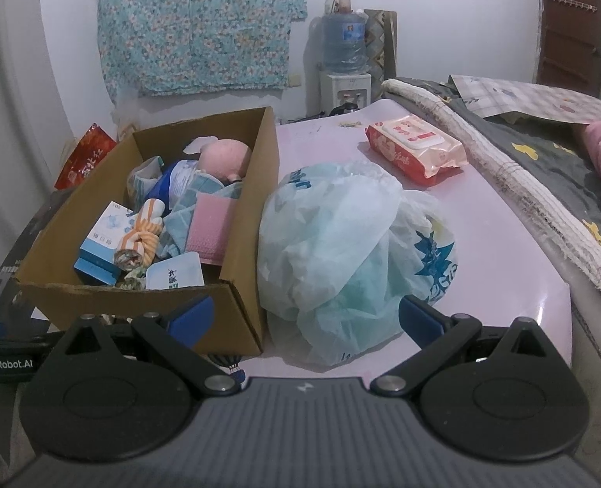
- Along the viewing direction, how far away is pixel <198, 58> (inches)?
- 56.1in
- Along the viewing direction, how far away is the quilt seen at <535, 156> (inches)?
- 19.3in
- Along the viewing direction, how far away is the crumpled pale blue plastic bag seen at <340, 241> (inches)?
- 9.1in
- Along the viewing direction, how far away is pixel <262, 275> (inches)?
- 9.4in
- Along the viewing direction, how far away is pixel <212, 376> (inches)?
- 2.4in
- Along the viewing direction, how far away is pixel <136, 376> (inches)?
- 2.2in
